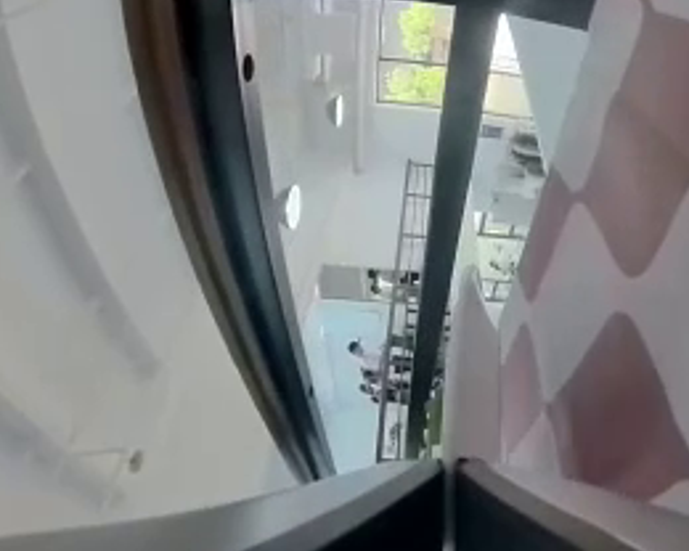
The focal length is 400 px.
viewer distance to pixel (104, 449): 354 cm
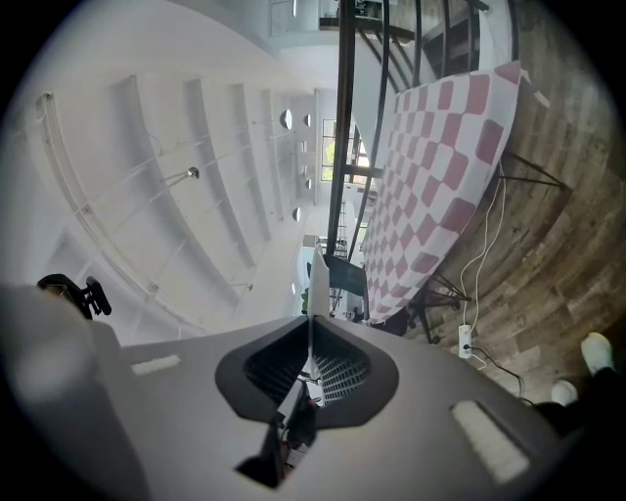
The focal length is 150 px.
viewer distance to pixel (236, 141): 347 cm
